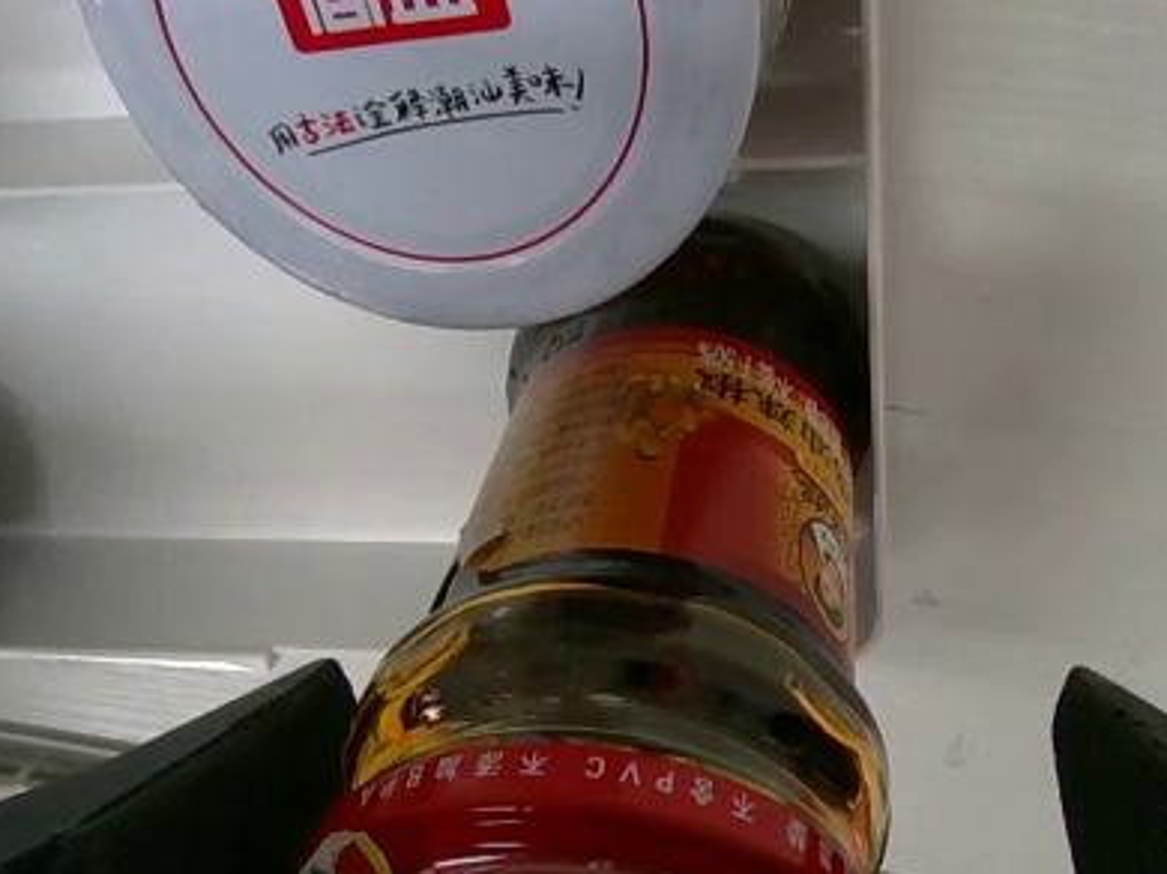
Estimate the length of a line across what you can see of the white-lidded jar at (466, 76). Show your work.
True size ≈ 6.1 cm
Opposite edges: (109, 76), (761, 76)
Size in pixels = 761 - 109 = 652 px
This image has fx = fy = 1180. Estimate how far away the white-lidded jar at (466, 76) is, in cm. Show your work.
Distance = focal length * true size / size in pixels = 1180 * 6.1 / 652 = 11.0 cm
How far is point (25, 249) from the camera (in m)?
0.236
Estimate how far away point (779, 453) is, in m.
0.153
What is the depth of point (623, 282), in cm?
11.7
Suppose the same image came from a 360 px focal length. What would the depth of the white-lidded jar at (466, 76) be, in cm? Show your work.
Distance = focal length * true size / size in pixels = 360 * 6.1 / 652 = 3.4 cm
